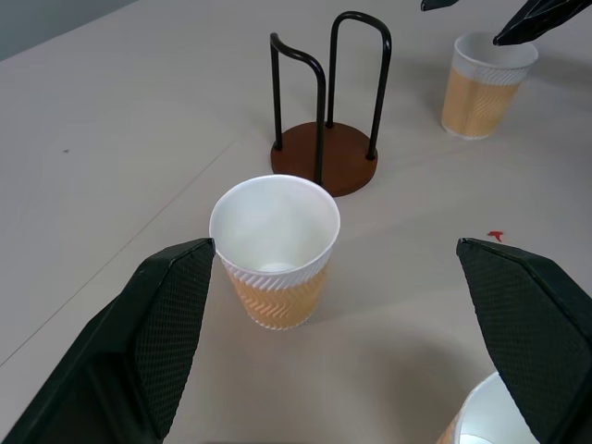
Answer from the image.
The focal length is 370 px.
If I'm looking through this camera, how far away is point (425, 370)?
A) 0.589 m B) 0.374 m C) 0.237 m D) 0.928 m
C) 0.237 m
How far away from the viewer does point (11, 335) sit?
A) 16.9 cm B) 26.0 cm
B) 26.0 cm
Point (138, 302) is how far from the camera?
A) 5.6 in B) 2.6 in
B) 2.6 in
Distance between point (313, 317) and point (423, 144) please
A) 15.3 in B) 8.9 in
B) 8.9 in
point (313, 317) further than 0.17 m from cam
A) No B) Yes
B) Yes
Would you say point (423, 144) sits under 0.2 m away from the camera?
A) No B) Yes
A) No
